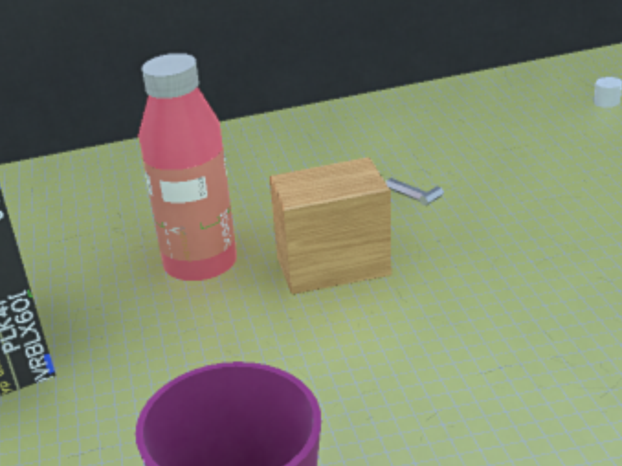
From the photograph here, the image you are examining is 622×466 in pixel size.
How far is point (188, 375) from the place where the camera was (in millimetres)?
381

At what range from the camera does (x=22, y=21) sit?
840 millimetres

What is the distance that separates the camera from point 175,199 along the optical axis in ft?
1.826

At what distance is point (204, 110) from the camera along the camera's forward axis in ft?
1.792

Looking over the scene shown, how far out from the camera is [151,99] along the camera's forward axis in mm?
540

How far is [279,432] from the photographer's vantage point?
1.281 feet

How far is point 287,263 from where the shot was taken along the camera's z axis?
561mm
